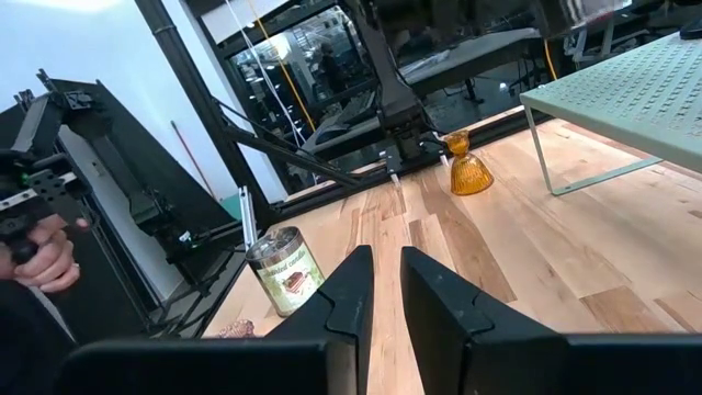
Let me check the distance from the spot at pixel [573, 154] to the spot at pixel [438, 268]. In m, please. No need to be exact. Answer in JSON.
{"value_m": 0.55}
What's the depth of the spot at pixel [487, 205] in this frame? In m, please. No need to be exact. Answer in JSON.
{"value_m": 0.50}
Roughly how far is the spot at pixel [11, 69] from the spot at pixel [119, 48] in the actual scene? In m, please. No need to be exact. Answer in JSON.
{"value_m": 0.68}
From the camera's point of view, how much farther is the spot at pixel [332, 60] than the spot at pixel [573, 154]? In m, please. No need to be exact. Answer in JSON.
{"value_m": 2.86}
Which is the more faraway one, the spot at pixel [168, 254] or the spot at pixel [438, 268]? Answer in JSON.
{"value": "spot at pixel [168, 254]"}
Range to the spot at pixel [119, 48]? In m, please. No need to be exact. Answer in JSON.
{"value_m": 2.79}
